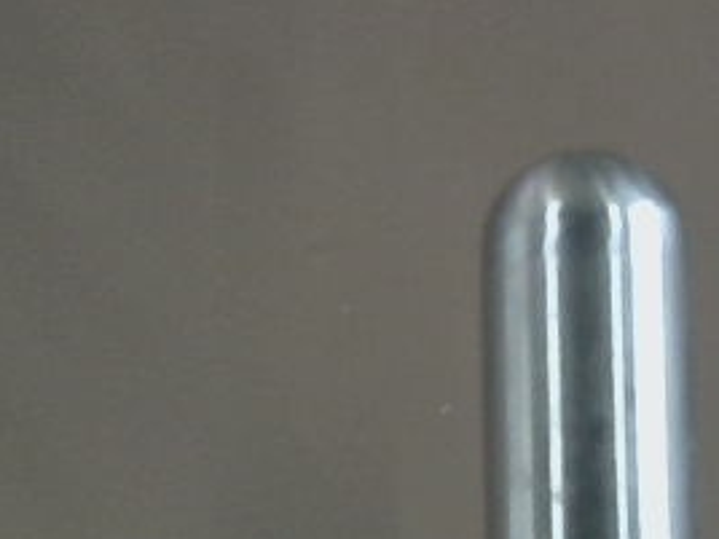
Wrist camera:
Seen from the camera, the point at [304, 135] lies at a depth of 22 cm.
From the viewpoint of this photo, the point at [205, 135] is 22 cm away.
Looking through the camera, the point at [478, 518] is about 21 cm away.
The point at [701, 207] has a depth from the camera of 20 cm.
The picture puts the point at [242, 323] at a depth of 22 cm.
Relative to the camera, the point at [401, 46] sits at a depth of 22 cm.
